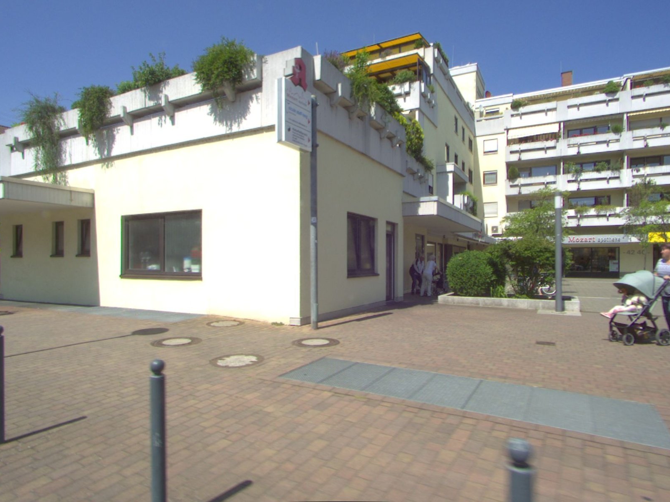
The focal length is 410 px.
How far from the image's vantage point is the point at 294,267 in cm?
818

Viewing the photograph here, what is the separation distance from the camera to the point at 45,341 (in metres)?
6.70

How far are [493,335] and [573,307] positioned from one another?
5.15 metres

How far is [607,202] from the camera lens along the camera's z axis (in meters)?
30.8

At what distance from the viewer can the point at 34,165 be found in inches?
506

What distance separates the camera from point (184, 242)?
983cm

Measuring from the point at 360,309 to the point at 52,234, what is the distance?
9504 mm

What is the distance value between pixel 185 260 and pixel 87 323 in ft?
7.94

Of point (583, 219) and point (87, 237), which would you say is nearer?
point (87, 237)

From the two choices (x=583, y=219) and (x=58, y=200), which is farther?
(x=583, y=219)

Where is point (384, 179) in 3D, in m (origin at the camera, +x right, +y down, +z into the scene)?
(1.44, -2.01, 11.98)

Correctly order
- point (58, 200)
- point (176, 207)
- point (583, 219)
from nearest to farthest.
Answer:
point (176, 207) → point (58, 200) → point (583, 219)

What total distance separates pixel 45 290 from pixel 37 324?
16.9ft

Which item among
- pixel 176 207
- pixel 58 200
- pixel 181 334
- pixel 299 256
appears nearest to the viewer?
pixel 181 334

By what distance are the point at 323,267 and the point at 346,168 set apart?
98.9 inches

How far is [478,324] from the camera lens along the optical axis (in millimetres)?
8319

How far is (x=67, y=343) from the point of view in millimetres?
6576

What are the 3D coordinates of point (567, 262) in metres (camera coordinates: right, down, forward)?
(6.42, 0.30, 11.28)

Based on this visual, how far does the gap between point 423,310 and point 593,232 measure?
28.4m

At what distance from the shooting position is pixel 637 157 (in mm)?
31354

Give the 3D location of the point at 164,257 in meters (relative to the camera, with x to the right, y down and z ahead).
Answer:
(-4.16, 0.14, 10.10)

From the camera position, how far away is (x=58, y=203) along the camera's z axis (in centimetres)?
1074

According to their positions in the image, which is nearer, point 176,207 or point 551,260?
point 176,207
